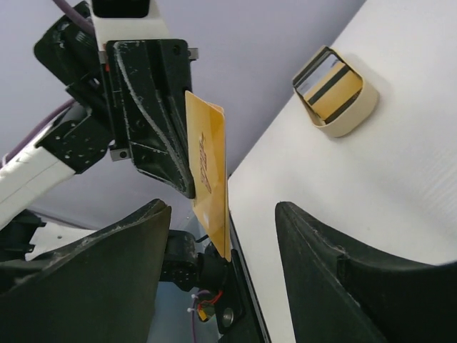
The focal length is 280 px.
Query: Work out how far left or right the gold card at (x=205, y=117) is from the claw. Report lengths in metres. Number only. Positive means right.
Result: -0.009
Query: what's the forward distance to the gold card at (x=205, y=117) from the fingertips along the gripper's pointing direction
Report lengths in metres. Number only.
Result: 0.032
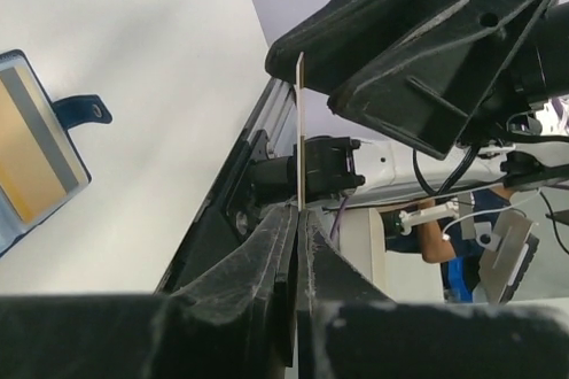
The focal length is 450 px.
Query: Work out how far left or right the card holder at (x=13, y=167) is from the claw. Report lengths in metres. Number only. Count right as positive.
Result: -0.177
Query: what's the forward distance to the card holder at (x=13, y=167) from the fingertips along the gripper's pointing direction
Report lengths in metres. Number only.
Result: 0.084
